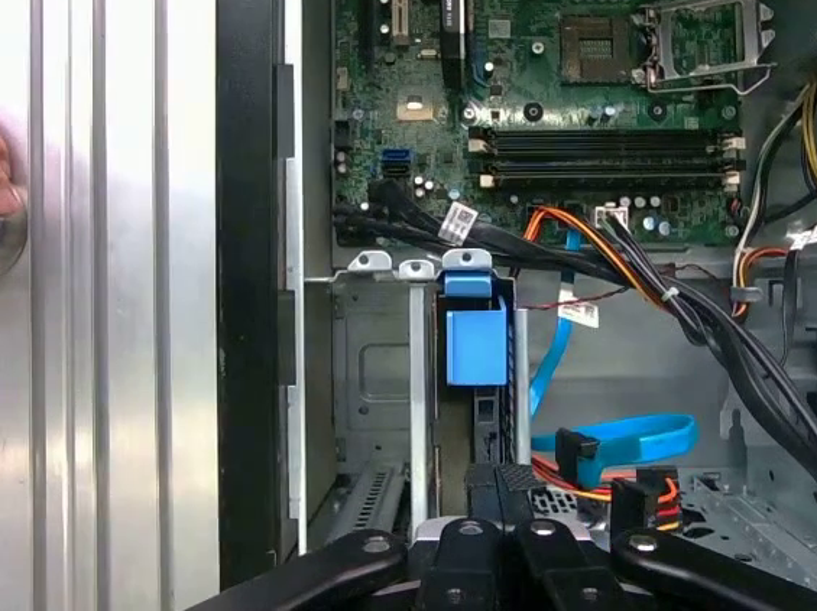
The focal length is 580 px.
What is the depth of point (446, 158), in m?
0.34
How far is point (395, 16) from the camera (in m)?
0.33
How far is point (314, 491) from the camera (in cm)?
27.6
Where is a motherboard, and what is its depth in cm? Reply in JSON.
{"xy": [525, 62], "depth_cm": 34.5}
